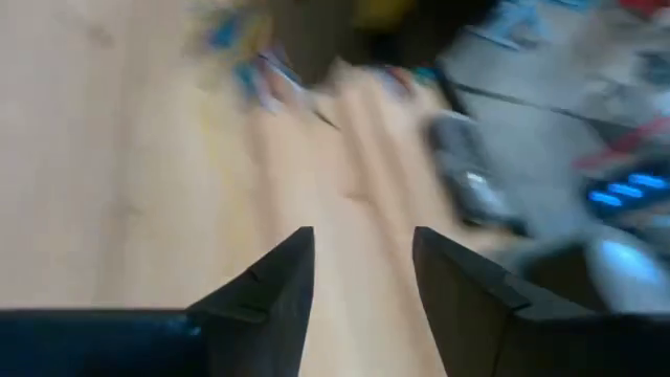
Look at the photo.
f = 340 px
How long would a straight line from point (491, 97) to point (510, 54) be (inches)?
37
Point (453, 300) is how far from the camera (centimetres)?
8
